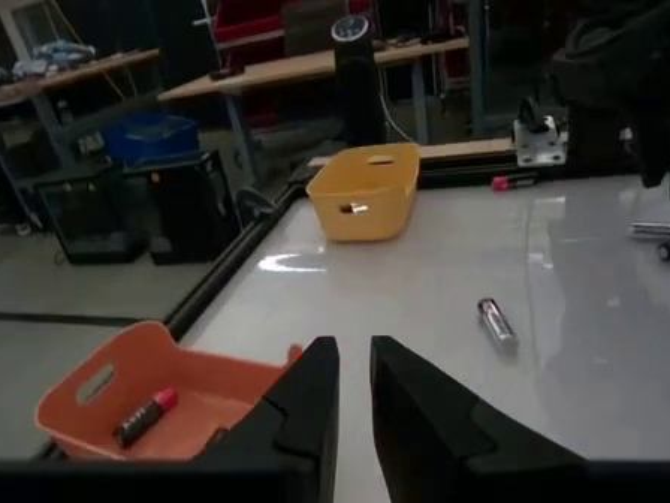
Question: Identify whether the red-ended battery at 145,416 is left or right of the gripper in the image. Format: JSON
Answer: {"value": "left"}

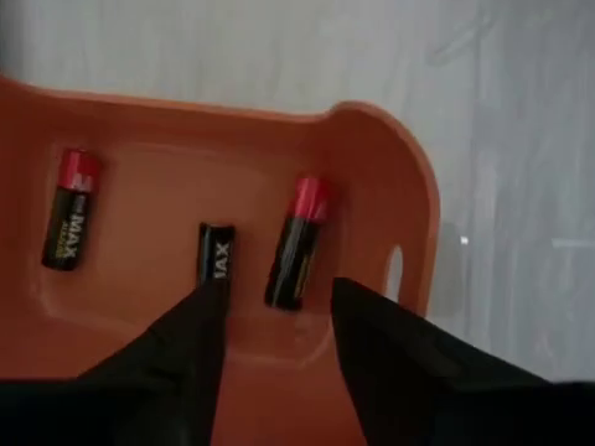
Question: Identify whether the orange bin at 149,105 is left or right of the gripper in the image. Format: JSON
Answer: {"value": "left"}

